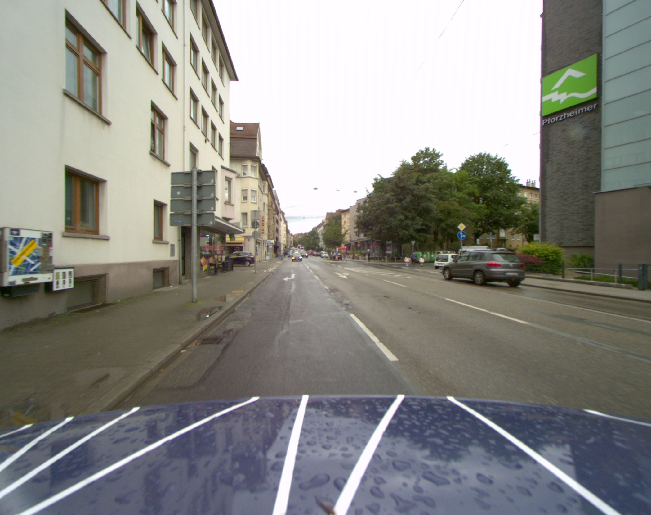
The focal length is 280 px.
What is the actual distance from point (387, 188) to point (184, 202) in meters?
39.4

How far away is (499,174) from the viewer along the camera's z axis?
55.0 metres

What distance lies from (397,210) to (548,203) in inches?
745

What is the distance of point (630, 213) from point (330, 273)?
58.6ft

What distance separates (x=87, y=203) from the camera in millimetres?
8620

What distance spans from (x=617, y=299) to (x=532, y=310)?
16.7 ft

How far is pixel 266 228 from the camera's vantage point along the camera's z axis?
151 ft

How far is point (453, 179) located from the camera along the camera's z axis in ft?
158

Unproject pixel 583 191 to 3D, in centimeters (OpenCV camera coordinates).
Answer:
(1706, -444, 2009)

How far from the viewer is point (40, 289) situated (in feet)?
16.9

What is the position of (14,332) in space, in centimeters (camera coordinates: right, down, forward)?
(-589, 141, 493)

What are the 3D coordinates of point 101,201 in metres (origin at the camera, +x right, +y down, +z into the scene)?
(-6.32, -1.56, 7.44)

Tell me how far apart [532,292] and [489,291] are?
1851mm

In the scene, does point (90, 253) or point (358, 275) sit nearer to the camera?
point (90, 253)

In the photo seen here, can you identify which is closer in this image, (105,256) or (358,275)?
(105,256)

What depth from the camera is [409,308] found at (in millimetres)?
8480

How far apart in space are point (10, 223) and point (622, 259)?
25.7m

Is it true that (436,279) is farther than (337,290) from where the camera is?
Yes

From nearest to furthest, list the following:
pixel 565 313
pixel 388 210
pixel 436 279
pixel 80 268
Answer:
pixel 80 268, pixel 565 313, pixel 436 279, pixel 388 210

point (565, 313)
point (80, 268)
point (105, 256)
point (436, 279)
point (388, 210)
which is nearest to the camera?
point (80, 268)

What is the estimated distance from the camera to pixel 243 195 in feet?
118

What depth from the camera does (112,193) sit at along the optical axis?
782 centimetres

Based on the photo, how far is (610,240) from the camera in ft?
57.7
